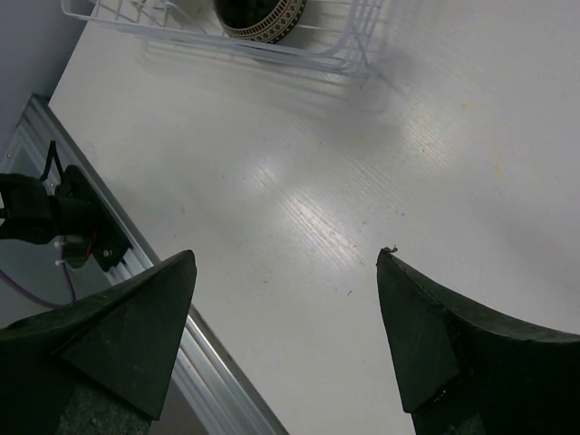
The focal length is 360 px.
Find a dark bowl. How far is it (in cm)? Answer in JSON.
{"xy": [255, 20], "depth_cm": 38.4}
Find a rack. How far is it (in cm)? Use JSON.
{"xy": [331, 38], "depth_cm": 40.9}
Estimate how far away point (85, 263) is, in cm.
59.5
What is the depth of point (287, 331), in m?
0.43
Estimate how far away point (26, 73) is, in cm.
64.6
